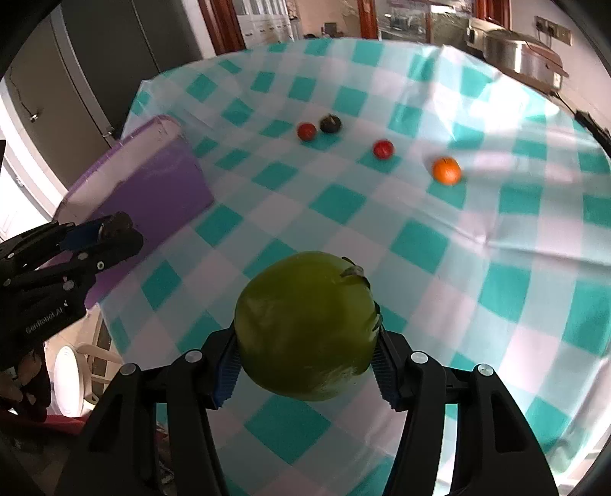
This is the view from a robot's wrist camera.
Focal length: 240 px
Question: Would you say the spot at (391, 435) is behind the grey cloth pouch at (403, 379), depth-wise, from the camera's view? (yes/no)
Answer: not visible

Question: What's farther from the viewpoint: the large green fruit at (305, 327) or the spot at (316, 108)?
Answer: the spot at (316, 108)

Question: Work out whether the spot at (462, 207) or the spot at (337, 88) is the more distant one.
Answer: the spot at (337, 88)

